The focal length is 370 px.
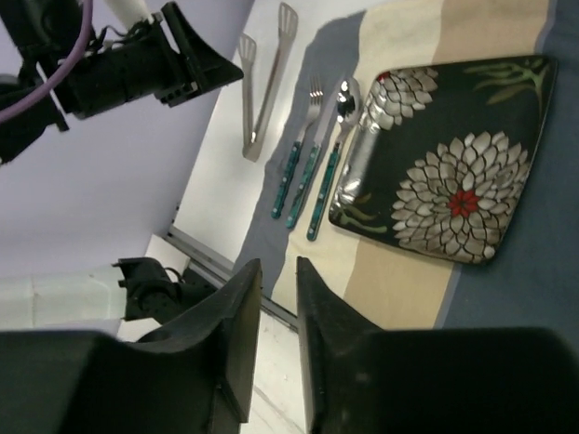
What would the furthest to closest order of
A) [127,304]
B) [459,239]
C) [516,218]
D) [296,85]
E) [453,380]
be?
[296,85]
[127,304]
[459,239]
[516,218]
[453,380]

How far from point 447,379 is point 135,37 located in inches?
18.07

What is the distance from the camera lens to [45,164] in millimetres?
653

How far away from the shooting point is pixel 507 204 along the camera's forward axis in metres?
0.30

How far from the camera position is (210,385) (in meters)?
0.07

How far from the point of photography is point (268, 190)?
21.57 inches

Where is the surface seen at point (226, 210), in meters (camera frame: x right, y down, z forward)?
(-0.106, -0.011, 0.621)

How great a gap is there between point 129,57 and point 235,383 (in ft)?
1.29

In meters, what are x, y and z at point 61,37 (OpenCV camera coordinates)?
(-0.212, -0.167, 0.340)

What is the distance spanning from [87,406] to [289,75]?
61.8 centimetres

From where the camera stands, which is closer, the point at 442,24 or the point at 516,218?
the point at 516,218

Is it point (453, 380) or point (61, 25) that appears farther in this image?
point (61, 25)

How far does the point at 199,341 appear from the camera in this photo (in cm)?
6.8

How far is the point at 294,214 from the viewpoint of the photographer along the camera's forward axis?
492 mm

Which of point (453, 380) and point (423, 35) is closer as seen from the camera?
point (453, 380)

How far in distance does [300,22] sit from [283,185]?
30.2 centimetres

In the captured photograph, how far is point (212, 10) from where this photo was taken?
2.555ft

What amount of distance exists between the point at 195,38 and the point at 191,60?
32mm

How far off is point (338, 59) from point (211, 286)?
1.292 feet

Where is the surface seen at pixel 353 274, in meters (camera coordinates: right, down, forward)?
(0.070, 0.063, 0.404)

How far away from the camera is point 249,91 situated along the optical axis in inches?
26.59

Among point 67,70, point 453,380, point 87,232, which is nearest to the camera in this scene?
point 453,380

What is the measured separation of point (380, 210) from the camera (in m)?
0.39
